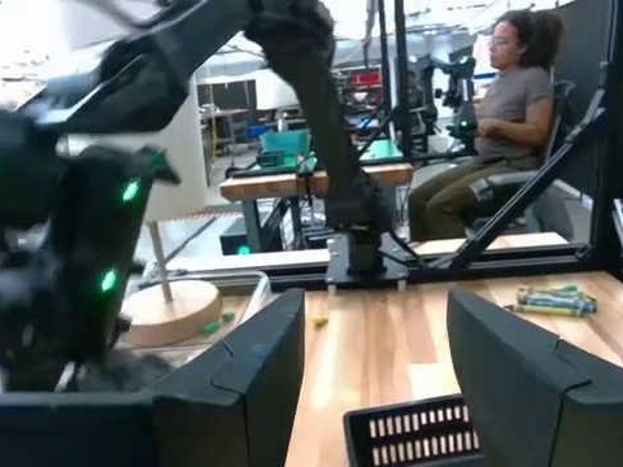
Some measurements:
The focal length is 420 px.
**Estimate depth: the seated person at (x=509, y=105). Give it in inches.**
68.5 in

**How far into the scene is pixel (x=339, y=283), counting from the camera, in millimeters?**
648 mm

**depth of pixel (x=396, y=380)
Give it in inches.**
17.2 in

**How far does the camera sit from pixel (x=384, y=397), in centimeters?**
41.6 cm

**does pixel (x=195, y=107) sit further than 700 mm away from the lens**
no

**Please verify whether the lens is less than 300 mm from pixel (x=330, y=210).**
no

